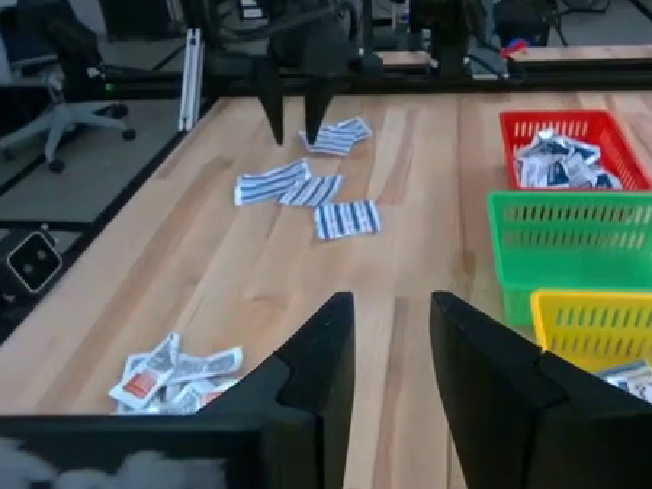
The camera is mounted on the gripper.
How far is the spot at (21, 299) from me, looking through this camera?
The camera is 43.0 centimetres from the spot at (21, 299).

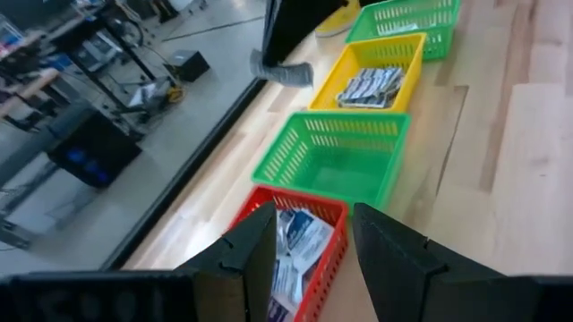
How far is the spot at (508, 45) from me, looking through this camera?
The camera is 37.6 centimetres from the spot at (508, 45).

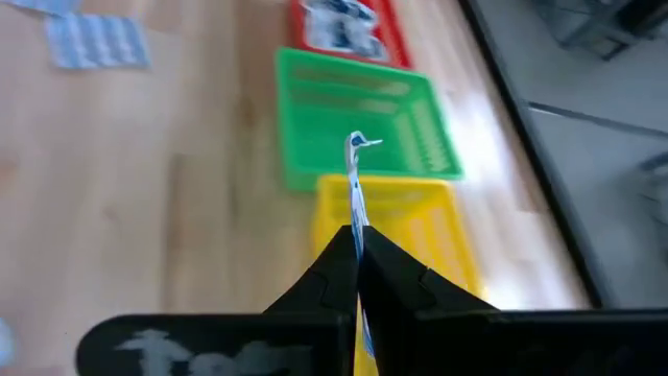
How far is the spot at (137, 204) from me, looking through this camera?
The camera is 23.2 centimetres from the spot at (137, 204).

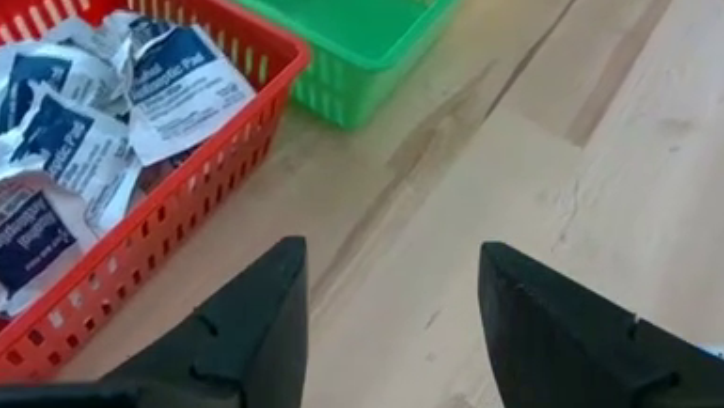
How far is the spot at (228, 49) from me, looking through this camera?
The camera is 23.2 centimetres from the spot at (228, 49).

